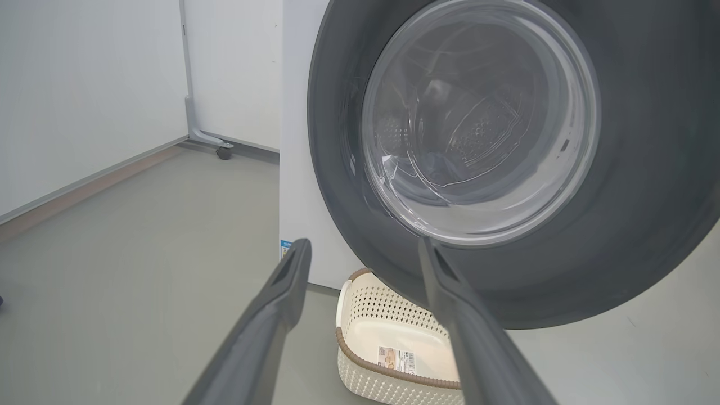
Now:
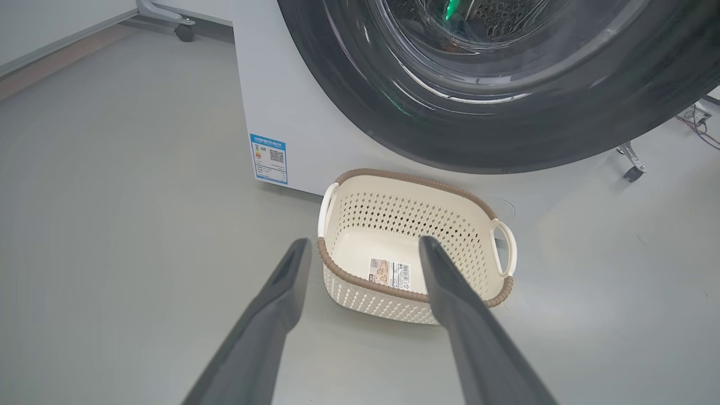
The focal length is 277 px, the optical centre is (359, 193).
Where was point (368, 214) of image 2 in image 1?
[375, 305]
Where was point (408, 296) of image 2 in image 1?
[414, 380]
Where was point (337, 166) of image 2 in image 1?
[348, 263]
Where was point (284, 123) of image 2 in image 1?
[308, 230]
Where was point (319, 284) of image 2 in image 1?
[334, 370]
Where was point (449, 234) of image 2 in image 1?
hidden
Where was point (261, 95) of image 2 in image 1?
[293, 210]
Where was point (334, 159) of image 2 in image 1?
[347, 257]
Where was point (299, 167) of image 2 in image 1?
[317, 265]
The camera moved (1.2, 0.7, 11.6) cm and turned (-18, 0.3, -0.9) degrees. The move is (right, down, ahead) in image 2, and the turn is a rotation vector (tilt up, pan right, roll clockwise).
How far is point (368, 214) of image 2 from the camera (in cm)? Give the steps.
Match in image 1: (375, 305)
Lens distortion: small
With the camera's turn undone = (375, 305) rotated by (18, -0.3, 0.9) degrees = (371, 213)
Parallax in x = 371 - 368 = 3 px, too small to triangulate
Depth ~ 49.0 cm
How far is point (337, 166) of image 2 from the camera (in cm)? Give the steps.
Match in image 1: (348, 263)
Lens distortion: small
With the camera's turn undone = (348, 263) rotated by (18, -0.3, 0.9) degrees = (346, 174)
Parallax in x = 346 - 337 = 9 px, too small to triangulate
Depth ~ 47.3 cm
